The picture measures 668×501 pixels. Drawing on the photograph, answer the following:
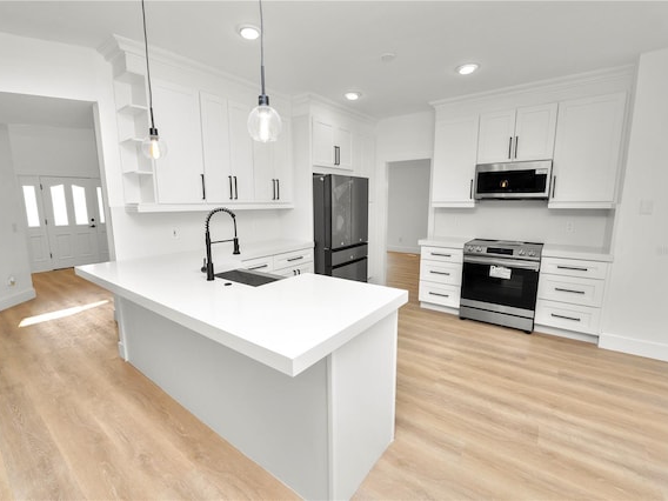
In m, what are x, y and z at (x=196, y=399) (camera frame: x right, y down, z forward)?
(-0.87, 0.94, 1.99)

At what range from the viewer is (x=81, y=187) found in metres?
6.51

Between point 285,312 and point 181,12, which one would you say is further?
point 181,12

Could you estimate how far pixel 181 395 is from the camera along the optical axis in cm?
212

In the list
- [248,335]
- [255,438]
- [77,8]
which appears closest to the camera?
[248,335]

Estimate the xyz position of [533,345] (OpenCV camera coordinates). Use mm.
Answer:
(1910, 913, 3157)

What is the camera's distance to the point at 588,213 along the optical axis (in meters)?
3.55

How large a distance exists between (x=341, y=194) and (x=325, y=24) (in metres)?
1.95

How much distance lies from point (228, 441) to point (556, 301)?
3264 mm

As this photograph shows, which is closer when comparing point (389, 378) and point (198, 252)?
point (389, 378)

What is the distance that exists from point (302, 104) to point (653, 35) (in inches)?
120

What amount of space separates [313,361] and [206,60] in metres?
2.90

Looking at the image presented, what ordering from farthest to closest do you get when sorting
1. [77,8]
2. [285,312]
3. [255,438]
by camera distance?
[77,8] → [255,438] → [285,312]

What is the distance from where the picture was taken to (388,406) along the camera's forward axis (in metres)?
1.79

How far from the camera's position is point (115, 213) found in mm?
2732

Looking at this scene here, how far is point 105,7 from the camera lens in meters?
1.99

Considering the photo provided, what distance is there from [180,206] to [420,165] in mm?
6547

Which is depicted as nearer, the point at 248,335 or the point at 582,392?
the point at 248,335

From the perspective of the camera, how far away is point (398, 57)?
2.79 meters

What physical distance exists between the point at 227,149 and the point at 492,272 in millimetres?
3070

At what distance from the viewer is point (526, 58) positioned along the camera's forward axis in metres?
2.84

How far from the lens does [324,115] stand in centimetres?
398

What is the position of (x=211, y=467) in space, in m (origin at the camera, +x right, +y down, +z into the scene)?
(-0.65, 1.15, 1.67)
